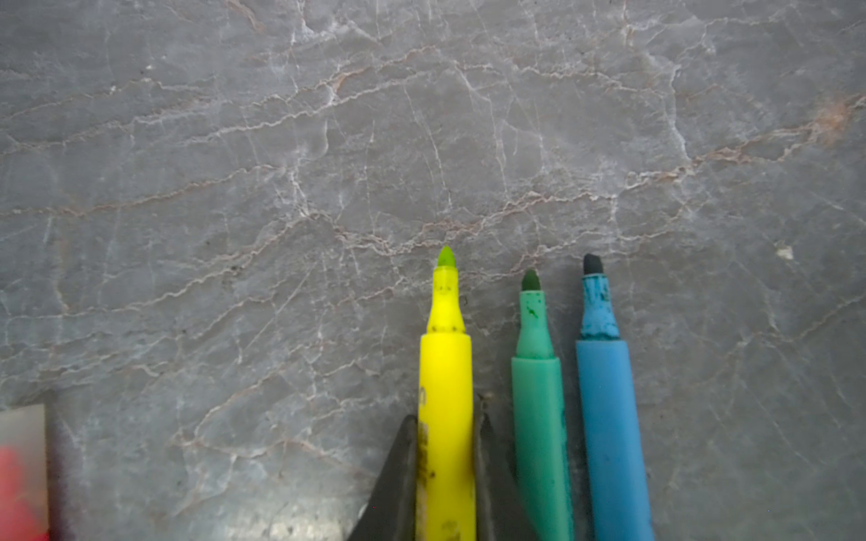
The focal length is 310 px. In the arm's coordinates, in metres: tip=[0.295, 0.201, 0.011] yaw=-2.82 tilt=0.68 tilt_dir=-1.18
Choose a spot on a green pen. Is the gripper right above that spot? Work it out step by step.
Green pen: at (539, 402)
Spot straight below the gripper: (440, 434)
Error right in the image ≈ 0.029 m
Error up in the image ≈ 0.009 m
Image right, in the arm's axes = (cos(yaw), sin(yaw)) = (cos(-2.82), sin(-2.82)) = (-0.949, -0.316)
Image up, in the arm's axes = (-sin(yaw), cos(yaw)) = (0.316, -0.949)
Move = error right × image right + error up × image up = 0.029 × (-0.949, -0.316) + 0.009 × (0.316, -0.949) = (-0.025, -0.018) m
Target = tip + move = (0.295, 0.201) + (-0.025, -0.018) = (0.270, 0.183) m
Length of the move = √((-0.025)² + (-0.018)²) = 0.031 m
Lined up (within 0.02 m)? 0.031 ≥ 0.02, so no
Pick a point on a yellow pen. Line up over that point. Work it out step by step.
Yellow pen: at (445, 374)
Spot straight below the gripper: (440, 434)
Error right in the image ≈ 0.003 m
Error up in the image ≈ 0.018 m
Image right, in the arm's axes = (cos(yaw), sin(yaw)) = (cos(-2.82), sin(-2.82)) = (-0.949, -0.316)
Image up, in the arm's axes = (-sin(yaw), cos(yaw)) = (0.316, -0.949)
Move = error right × image right + error up × image up = 0.003 × (-0.949, -0.316) + 0.018 × (0.316, -0.949) = (0.003, -0.018) m
Target = tip + move = (0.295, 0.201) + (0.003, -0.018) = (0.298, 0.183) m
Length of the move = √(0.003² + (-0.018)²) = 0.018 m
Lined up before the move (within 0.02 m)? 0.018 < 0.02, so yes
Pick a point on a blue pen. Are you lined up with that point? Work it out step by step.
Blue pen: at (609, 402)
Spot straight below the gripper: (440, 434)
Error right in the image ≈ 0.049 m
Error up in the image ≈ 0.010 m
Image right, in the arm's axes = (cos(yaw), sin(yaw)) = (cos(-2.82), sin(-2.82)) = (-0.949, -0.316)
Image up, in the arm's axes = (-sin(yaw), cos(yaw)) = (0.316, -0.949)
Move = error right × image right + error up × image up = 0.049 × (-0.949, -0.316) + 0.010 × (0.316, -0.949) = (-0.043, -0.025) m
Target = tip + move = (0.295, 0.201) + (-0.043, -0.025) = (0.252, 0.176) m
Length of the move = √((-0.043)² + (-0.025)²) = 0.050 m
Lined up (within 0.02 m)? 0.050 ≥ 0.02, so no
